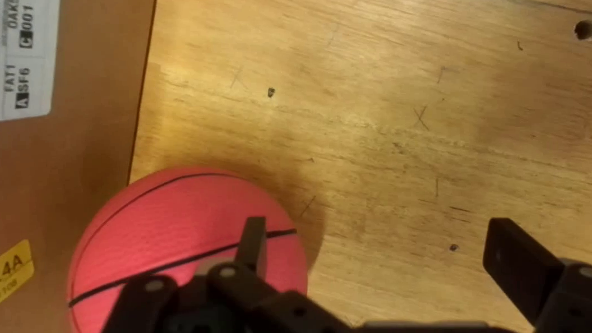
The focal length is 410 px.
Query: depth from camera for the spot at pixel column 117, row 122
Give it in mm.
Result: Roughly 249 mm
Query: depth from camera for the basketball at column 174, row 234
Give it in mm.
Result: Roughly 173 mm
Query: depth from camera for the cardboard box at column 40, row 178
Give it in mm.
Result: Roughly 197 mm
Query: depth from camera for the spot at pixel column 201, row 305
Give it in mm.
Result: Roughly 110 mm
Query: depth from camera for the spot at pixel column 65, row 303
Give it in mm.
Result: Roughly 248 mm
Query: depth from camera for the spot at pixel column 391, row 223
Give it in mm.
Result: Roughly 251 mm
